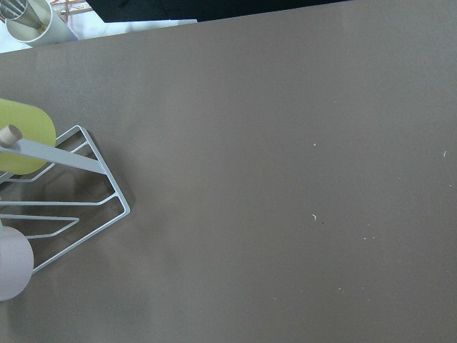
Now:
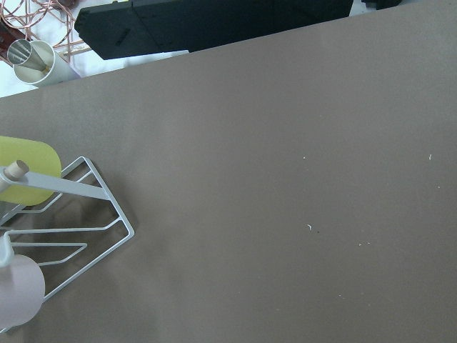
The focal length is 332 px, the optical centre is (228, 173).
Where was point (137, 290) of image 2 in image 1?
[130, 270]
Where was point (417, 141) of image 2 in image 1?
[433, 136]
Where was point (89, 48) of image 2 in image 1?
[89, 9]
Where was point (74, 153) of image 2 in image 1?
[69, 122]
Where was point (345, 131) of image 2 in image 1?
[359, 119]
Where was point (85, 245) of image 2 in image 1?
[77, 220]
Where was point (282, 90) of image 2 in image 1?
[296, 71]
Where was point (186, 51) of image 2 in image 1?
[194, 21]
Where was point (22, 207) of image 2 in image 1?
[10, 175]
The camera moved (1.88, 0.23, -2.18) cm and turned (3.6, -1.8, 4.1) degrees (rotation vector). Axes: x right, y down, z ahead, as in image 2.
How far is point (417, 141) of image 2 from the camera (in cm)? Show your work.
Match in image 1: (433, 136)
Lens distortion: small
Corrected for the turn = (433, 136) rotated by (-3.6, 1.8, -4.1) degrees = (444, 141)
Parallax in x = 444 - 417 = 27 px
Pixels from centre = 444 - 228 = 216 px
Depth = (focal length * move right - pixels from centre * move ahead) / parallax = (332 * 1.88 - 216 * (-2.18)) / 27 = (624.16 - (-470.88)) / 27 = 1095.04 / 27 = 40.6 cm
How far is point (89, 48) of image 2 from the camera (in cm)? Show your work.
Match in image 1: (89, 9)
Lens distortion: small
Corrected for the turn = (89, 9) rotated by (-3.6, 1.8, -4.1) degrees = (95, 46)
Parallax in x = 95 - 89 = 6 px, too small to triangulate
Depth by eye: about 60.5 cm
